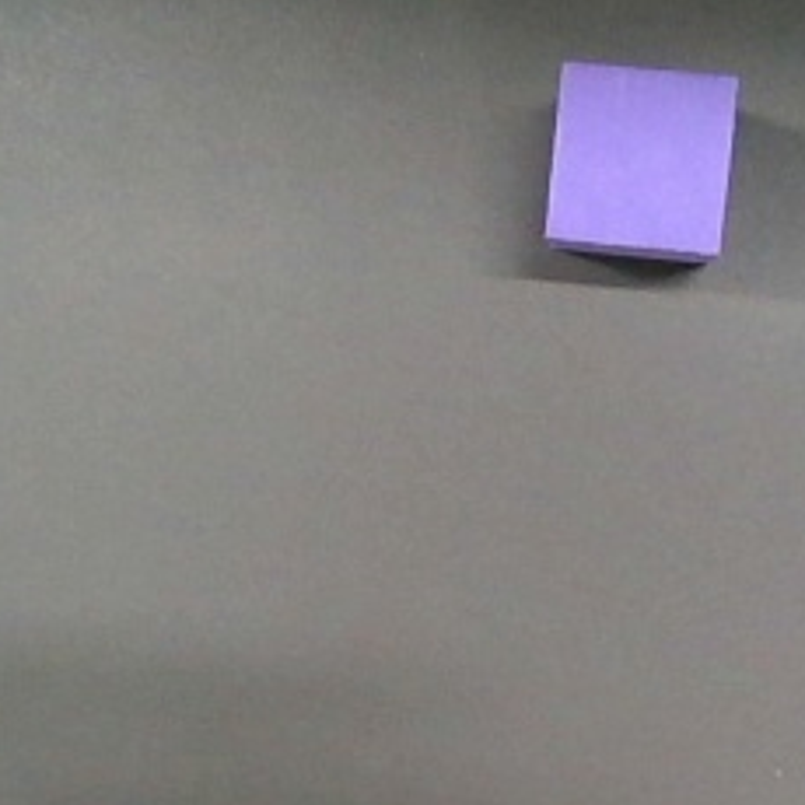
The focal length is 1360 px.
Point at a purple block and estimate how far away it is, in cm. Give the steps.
Location: (645, 138)
Endpoints: (632, 253), (650, 72)
Size in the image = sqrt((650 - 632)^2 + (253 - 72)^2) = 182 px
Actual size ≈ 6.1 cm
Distance = focal length * actual size / size in the image = 1360 * 6.1 / 182 = 45.6 cm
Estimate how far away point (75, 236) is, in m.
0.537
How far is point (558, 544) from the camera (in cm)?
54.9
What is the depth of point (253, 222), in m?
0.533
